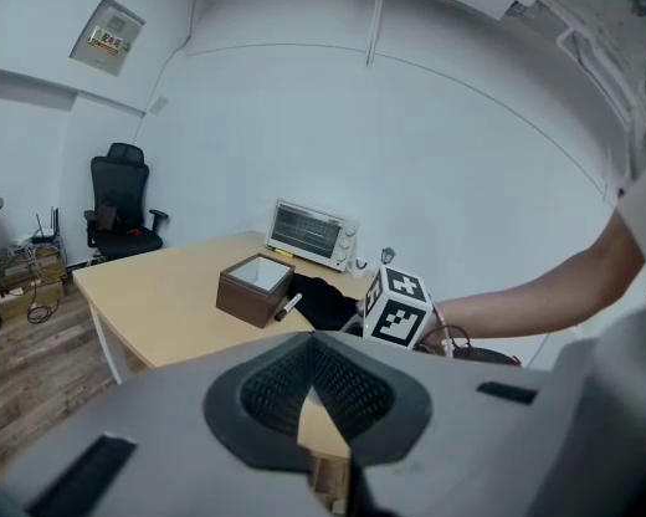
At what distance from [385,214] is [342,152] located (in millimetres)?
445

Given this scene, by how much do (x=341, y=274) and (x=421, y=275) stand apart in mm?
546

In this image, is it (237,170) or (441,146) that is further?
(237,170)

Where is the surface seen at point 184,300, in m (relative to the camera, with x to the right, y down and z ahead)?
(-0.325, 0.107, 0.377)

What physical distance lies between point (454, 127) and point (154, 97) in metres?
2.415

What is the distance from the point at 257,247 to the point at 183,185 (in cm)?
95.3

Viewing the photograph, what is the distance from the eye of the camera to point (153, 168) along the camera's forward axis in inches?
45.49

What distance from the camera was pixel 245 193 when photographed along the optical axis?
3.669ft

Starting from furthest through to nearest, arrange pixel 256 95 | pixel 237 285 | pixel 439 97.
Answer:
pixel 256 95, pixel 439 97, pixel 237 285

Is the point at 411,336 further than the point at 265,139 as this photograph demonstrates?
No

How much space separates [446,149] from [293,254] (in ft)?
3.556

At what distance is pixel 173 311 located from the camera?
1.086 feet

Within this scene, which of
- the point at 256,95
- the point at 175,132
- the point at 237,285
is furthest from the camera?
the point at 175,132

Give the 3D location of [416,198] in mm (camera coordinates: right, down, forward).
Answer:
(550, -339, 1000)

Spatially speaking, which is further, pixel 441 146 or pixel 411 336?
pixel 441 146

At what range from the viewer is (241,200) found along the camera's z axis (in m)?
1.134

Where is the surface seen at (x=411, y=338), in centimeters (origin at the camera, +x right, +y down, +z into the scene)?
(11.0, 10.0, 21.7)

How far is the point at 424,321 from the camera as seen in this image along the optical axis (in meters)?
0.209

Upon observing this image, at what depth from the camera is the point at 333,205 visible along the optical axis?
42.13 inches

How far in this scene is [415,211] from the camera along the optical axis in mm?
1019

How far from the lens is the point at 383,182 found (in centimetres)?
100.2

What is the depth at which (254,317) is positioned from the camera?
39.4cm

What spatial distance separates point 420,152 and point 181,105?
73.27 inches
